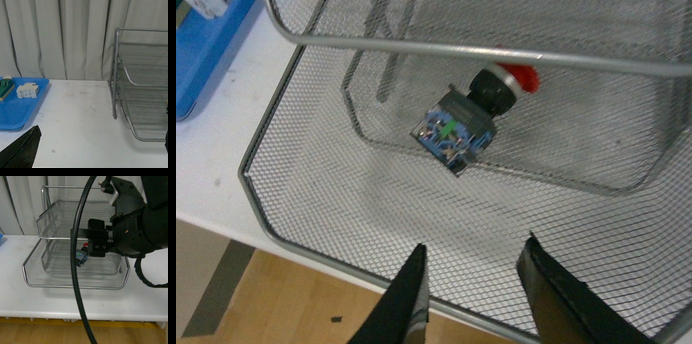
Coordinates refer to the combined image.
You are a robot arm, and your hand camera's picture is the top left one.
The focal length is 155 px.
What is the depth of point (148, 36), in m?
0.62
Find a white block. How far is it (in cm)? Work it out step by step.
Pixel: (27, 91)
Edges: (16, 90), (39, 90)
Span in pixels = 39 - 16 = 23 px
Physical span: about 8.6 cm
Depth = focal length * physical span / span in pixels = 155 * 8.6 / 23 = 58.0 cm
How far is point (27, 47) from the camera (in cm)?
65.7
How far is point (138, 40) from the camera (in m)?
0.63
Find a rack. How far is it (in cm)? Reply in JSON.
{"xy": [116, 69], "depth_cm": 51.2}
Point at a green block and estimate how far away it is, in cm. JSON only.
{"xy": [2, 88], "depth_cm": 62.1}
